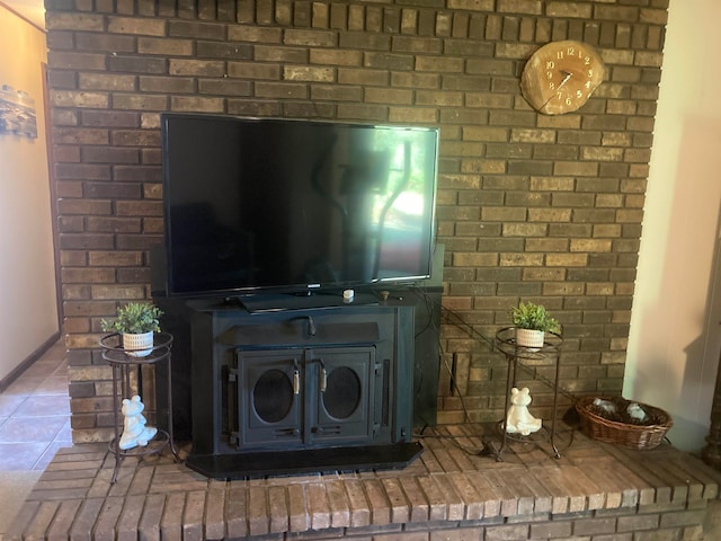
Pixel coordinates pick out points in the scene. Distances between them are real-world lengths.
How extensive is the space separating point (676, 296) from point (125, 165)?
98.3 inches

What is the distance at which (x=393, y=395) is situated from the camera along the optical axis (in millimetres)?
2225

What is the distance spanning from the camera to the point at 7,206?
142 inches

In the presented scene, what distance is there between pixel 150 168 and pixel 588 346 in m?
2.09

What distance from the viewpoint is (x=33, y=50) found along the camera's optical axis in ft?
13.2

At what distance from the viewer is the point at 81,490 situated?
1967 mm

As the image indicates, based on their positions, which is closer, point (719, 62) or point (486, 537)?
point (486, 537)

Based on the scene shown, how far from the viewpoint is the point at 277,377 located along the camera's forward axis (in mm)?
2117

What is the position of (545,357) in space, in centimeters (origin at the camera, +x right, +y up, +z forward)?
(81, -38, 245)

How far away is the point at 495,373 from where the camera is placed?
2.59 meters

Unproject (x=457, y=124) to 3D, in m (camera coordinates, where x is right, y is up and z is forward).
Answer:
(0.42, 0.62, 2.39)

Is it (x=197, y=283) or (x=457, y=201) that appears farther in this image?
(x=457, y=201)

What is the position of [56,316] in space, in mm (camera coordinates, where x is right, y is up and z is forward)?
(-2405, -361, 4441)

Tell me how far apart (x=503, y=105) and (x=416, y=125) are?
1.31 feet

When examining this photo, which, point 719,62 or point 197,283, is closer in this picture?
point 197,283

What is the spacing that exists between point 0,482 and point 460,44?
8.72 ft

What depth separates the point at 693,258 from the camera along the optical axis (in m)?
2.60

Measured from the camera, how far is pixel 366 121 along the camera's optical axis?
2.33 meters

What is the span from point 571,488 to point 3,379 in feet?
10.6

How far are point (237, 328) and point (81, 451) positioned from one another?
86cm

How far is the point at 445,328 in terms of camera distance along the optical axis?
2.51m
